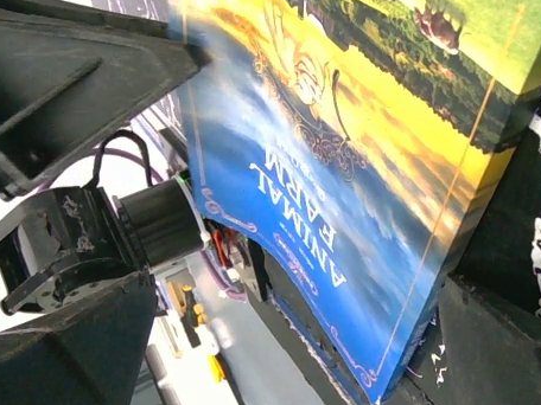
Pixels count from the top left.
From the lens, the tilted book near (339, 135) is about 15.7 cm away.
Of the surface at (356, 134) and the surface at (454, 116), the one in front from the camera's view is the surface at (454, 116).
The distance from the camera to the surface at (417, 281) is 14.9 cm.
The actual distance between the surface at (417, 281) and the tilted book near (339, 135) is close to 5.0 cm.
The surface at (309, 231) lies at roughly 21.2 cm from the camera.
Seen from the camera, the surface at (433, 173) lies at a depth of 12.3 cm.
